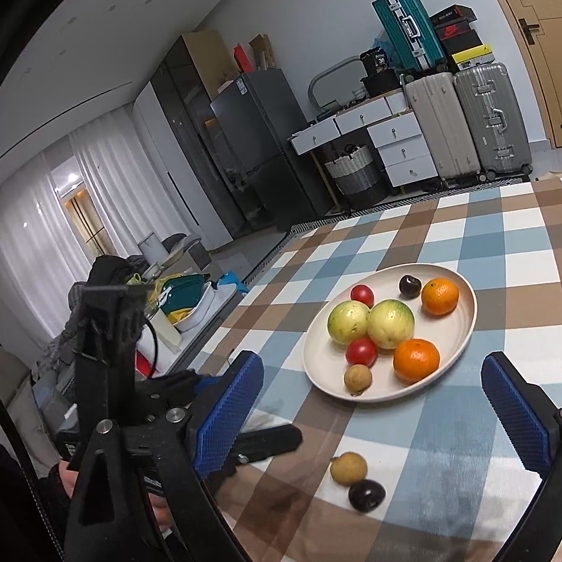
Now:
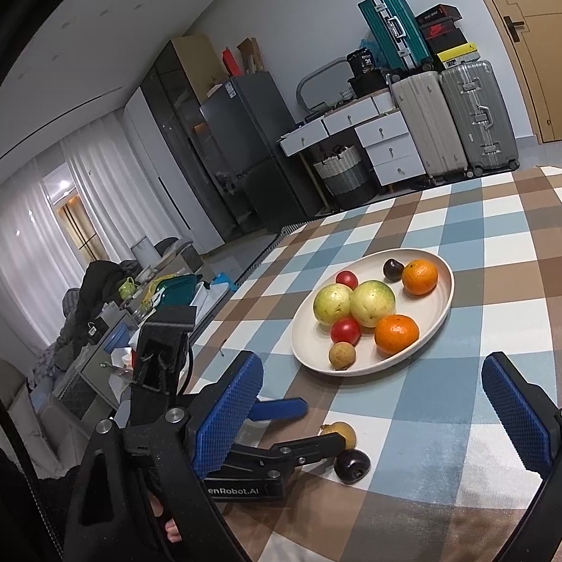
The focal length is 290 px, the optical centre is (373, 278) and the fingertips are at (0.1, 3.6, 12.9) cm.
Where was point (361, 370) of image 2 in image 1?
[378, 398]
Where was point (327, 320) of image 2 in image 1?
[342, 339]
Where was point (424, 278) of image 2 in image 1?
[445, 299]
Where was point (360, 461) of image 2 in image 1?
[375, 492]
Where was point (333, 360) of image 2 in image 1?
[348, 383]
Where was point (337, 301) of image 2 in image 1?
[353, 320]
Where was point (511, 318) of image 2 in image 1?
[534, 345]
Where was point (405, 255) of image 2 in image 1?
[424, 271]
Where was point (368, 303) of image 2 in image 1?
[387, 325]
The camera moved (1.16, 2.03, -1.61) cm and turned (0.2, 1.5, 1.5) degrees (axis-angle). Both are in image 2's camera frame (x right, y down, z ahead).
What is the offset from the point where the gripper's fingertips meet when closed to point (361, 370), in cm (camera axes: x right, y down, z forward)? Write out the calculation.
Same point in image 1: (378, 398)
Lens distortion: too large to triangulate
Depth ≈ 23.9 cm
Right of the camera ≈ -1.0 cm
Down from the camera ≈ 7.9 cm
Offset = (right, down, depth) - fingertips = (-1.0, 7.9, 23.9) - (0.1, 3.6, 12.9) = (-1.1, 4.3, 11.0) cm
Between the fingers? no
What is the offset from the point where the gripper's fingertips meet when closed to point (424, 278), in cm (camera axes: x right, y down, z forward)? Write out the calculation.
Same point in image 1: (445, 299)
Lens distortion: small
With the camera's turn undone = (445, 299) rotated by (-0.2, -1.5, -1.5) degrees = (438, 298)
Shift in y = 298 - 278 = 20 px
Pixels from centre = 298 - 278 = 20 px
Depth = (focal length × move down - pixels from centre × move ahead) / shift = (290 × 2.03 - 20 × (-1.61)) / 20 = (588.7 - (-32.2)) / 20 = 620.9 / 20 = 31.0 cm
Right of the camera ≈ 5.6 cm
Down from the camera ≈ 0.1 cm
Offset = (right, down, depth) - fingertips = (5.6, 0.1, 31.0) - (0.1, 3.6, 12.9) = (5.5, -3.5, 18.1) cm
Between the fingers? no
